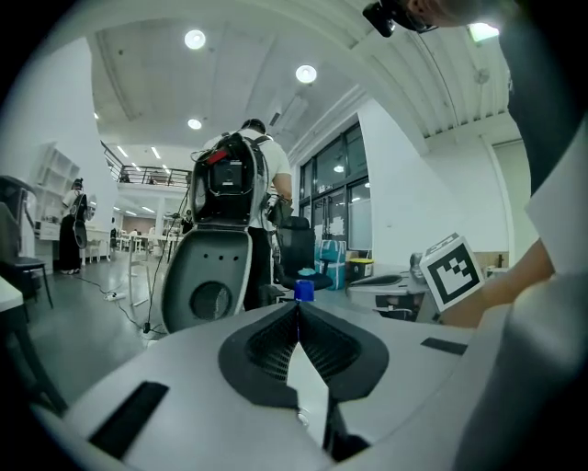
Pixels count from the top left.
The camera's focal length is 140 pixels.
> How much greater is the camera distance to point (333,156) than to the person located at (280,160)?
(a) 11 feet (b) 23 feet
a
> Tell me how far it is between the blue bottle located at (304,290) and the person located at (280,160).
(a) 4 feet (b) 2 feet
b
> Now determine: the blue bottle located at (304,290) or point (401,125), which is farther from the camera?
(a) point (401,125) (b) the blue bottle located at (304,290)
a
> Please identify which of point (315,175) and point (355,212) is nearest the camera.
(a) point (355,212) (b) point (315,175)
a
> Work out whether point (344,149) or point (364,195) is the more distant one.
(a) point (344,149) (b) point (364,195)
a
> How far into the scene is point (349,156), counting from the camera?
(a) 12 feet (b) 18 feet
a
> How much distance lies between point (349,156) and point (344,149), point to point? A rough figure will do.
1 foot
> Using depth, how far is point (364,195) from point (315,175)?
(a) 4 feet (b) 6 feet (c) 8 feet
c
